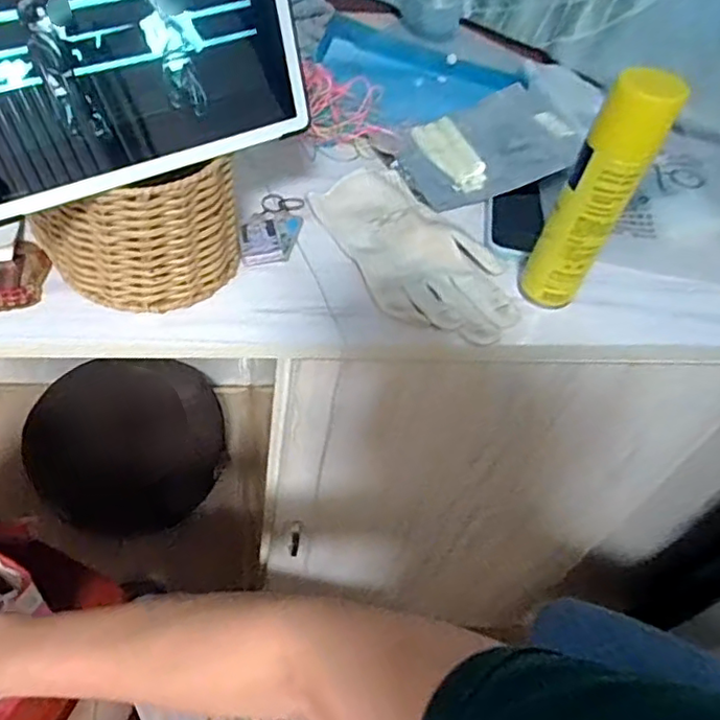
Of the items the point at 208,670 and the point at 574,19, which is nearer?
the point at 208,670

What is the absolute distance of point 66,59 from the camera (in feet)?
1.140

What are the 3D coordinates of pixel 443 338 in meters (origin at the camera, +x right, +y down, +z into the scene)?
(0.062, -0.017, 0.500)

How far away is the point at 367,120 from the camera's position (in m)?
0.674

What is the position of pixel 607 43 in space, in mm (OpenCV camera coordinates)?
(278, -363, 773)

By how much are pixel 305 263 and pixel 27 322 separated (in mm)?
228

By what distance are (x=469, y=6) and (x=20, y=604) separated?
887 millimetres

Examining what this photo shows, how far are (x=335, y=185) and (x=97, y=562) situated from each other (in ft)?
3.086

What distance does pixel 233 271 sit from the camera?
510 millimetres

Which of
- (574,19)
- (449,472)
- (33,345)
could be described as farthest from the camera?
(574,19)

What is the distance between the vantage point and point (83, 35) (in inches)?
13.76

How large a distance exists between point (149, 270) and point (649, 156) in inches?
13.59

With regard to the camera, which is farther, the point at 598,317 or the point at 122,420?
the point at 122,420

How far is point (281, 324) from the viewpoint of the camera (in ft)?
1.624

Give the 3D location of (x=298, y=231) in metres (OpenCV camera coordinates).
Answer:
(-0.057, -0.113, 0.553)

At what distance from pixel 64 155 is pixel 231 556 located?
0.988m

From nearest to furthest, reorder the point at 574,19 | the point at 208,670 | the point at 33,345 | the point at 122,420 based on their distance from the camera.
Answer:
the point at 208,670, the point at 33,345, the point at 574,19, the point at 122,420

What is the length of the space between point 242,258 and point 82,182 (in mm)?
165

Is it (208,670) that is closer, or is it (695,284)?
(208,670)

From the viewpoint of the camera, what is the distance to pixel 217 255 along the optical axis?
0.479m

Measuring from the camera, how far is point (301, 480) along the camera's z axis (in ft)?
2.128

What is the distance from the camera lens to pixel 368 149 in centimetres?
65.4

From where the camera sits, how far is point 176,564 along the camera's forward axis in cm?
119.1
